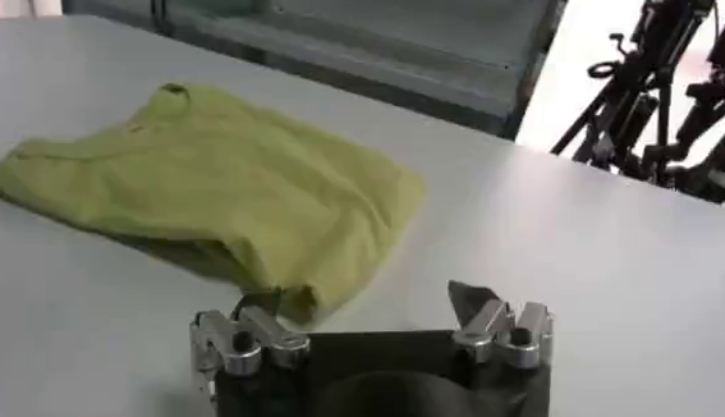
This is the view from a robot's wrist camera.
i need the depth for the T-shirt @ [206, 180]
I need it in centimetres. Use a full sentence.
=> The depth of the T-shirt @ [206, 180] is 29.4 cm.
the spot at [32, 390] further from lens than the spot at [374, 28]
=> No.
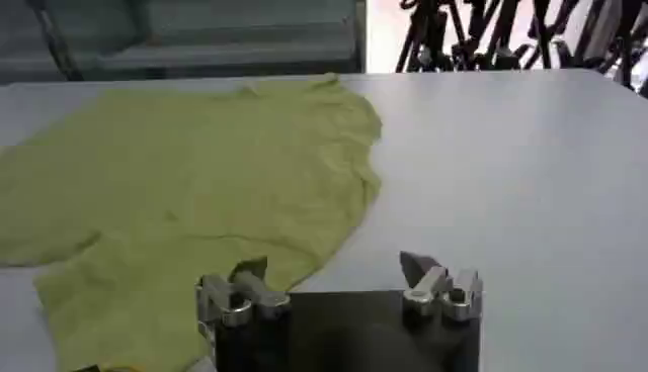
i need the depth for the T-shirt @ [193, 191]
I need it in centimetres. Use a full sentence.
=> The depth of the T-shirt @ [193, 191] is 36.8 cm.
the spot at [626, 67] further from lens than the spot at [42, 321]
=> Yes.
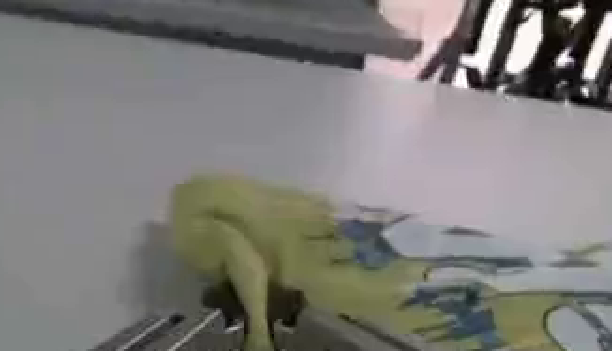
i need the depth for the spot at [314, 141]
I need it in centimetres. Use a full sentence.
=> The depth of the spot at [314, 141] is 41.7 cm.
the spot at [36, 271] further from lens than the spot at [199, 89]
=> No.
